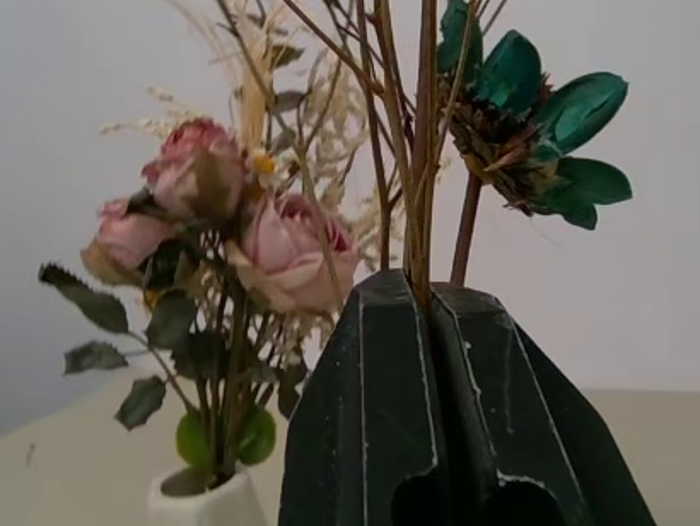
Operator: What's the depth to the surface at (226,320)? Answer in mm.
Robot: 273
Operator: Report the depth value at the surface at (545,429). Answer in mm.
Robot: 65
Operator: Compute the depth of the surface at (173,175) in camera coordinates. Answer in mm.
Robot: 235
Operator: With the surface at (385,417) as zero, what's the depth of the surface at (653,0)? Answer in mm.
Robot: 494
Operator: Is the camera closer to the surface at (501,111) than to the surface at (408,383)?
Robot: no
